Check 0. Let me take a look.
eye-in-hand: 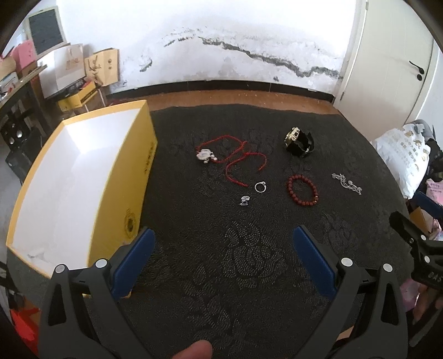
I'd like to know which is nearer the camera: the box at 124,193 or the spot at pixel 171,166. The box at 124,193.
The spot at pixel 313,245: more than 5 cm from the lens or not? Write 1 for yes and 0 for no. 1
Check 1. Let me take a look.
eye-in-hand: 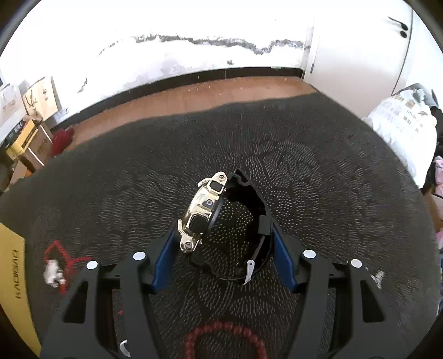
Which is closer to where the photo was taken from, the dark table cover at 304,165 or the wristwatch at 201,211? The wristwatch.
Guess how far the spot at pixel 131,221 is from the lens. 14.4 cm.
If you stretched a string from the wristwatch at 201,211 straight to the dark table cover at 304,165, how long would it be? 14.0 cm.
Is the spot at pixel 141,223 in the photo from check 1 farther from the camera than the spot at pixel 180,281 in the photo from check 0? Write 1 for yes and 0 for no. 0
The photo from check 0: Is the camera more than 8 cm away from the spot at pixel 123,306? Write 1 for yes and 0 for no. 1
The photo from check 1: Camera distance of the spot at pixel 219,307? 10.3 cm.
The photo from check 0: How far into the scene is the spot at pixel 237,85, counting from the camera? 143.9 cm.
